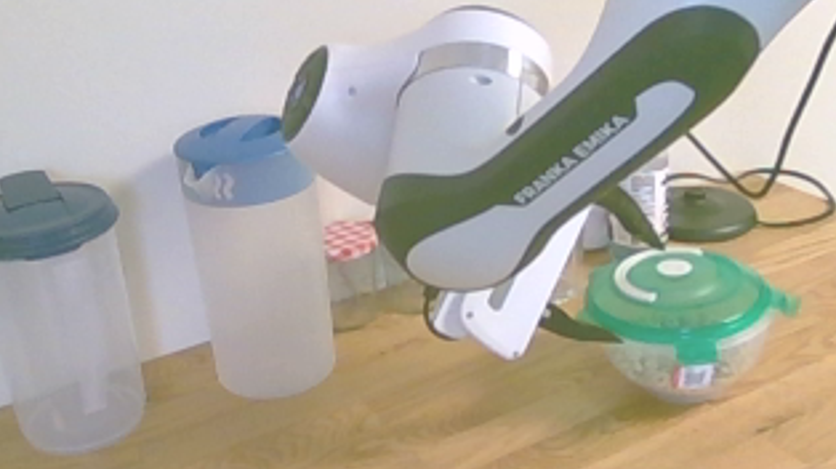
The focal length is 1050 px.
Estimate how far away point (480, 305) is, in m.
0.779
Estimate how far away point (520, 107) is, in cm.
62.1
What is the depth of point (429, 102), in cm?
62.4
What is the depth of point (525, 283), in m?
0.796
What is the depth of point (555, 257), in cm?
80.5
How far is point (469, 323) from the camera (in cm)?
77.7
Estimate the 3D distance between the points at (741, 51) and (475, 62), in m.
0.185
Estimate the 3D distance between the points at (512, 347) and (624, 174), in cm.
28.5
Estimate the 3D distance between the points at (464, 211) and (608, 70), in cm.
12.0
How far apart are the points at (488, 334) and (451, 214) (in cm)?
22.7
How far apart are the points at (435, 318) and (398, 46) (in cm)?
21.6
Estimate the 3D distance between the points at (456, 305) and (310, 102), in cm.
19.5
